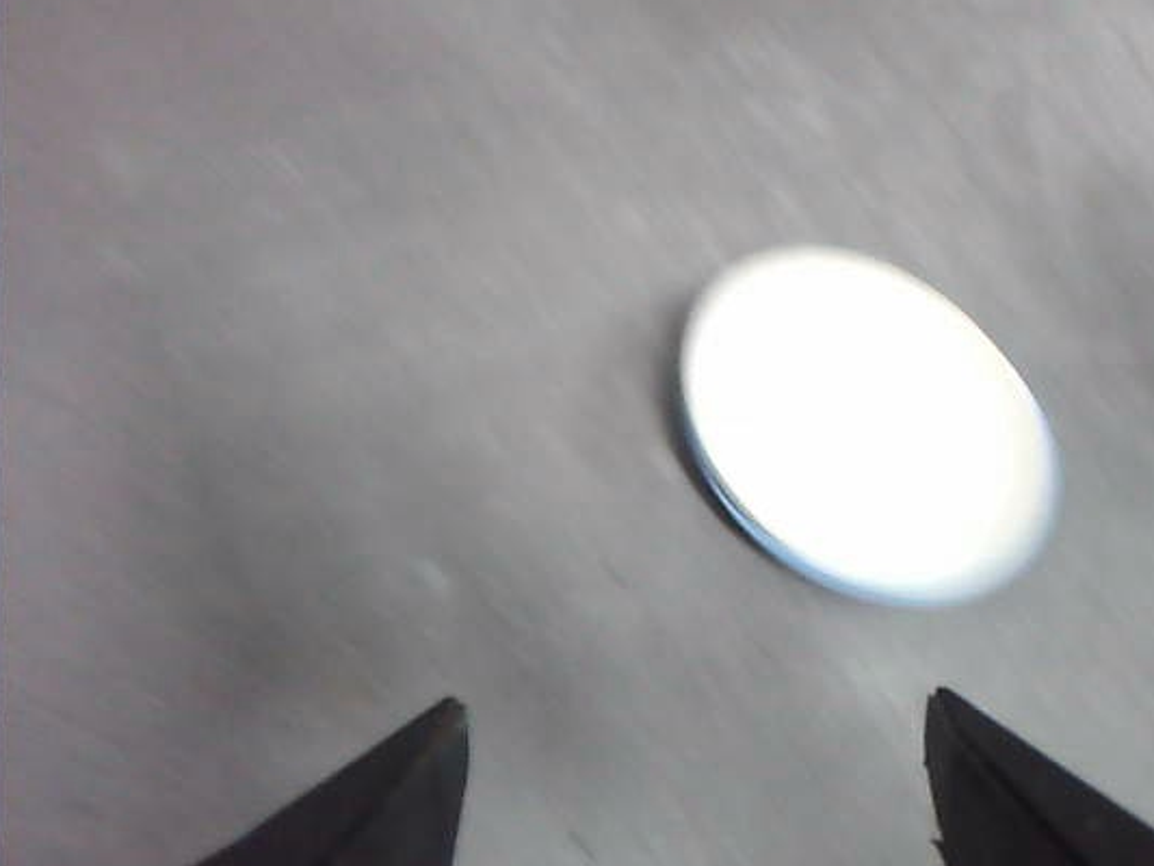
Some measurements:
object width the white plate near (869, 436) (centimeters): 22.3
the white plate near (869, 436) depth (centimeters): 53.0
